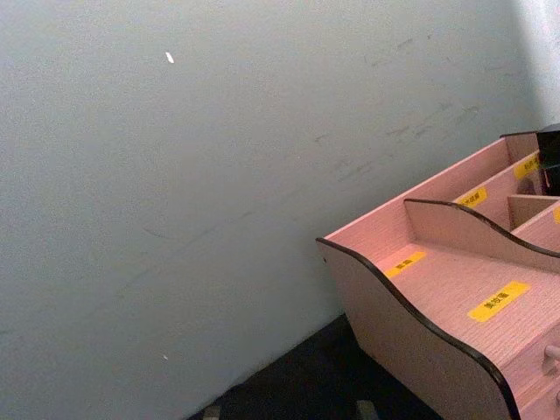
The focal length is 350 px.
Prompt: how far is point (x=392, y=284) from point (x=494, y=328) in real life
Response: 96 mm

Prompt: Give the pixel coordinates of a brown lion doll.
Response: I'd need a view that shows the brown lion doll, and this one doesn't.

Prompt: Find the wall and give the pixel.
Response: (x=262, y=192)

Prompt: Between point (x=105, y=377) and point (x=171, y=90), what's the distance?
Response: 352 mm

